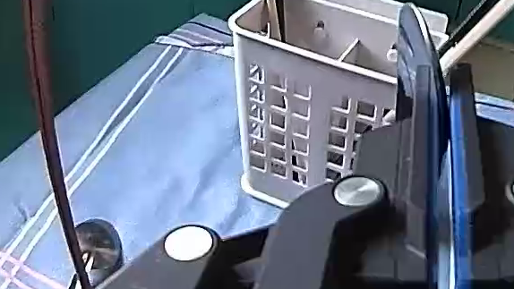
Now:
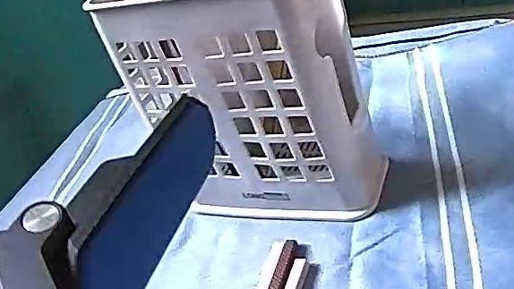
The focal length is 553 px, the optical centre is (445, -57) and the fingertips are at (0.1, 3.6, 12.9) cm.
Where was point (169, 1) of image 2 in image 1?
[315, 63]
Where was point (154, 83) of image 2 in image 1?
[275, 105]
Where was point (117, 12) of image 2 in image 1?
[261, 45]
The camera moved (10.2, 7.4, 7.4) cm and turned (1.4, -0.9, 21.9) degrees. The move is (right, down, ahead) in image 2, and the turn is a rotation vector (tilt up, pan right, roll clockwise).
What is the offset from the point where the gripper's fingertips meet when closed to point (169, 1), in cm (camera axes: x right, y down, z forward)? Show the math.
In image 1: (315, 63)
Lens distortion: too large to triangulate
Depth ≈ 25.2 cm
Right of the camera ≈ -13.9 cm
Down from the camera ≈ 2.9 cm
From the fingertips = (right, down, depth) − fingertips = (-13.9, 2.9, 25.2) − (0.1, 3.6, 12.9) = (-14.0, -0.7, 12.3) cm
Is that point where the fingertips would close? no
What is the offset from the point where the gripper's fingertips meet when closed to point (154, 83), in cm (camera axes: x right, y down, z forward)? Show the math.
In image 1: (275, 105)
Lens distortion: too large to triangulate
Depth ≈ 27.6 cm
Right of the camera ≈ -16.6 cm
Down from the camera ≈ 8.0 cm
From the fingertips = (right, down, depth) − fingertips = (-16.6, 8.0, 27.6) − (0.1, 3.6, 12.9) = (-16.7, 4.4, 14.7) cm
Is that point where the fingertips would close? no
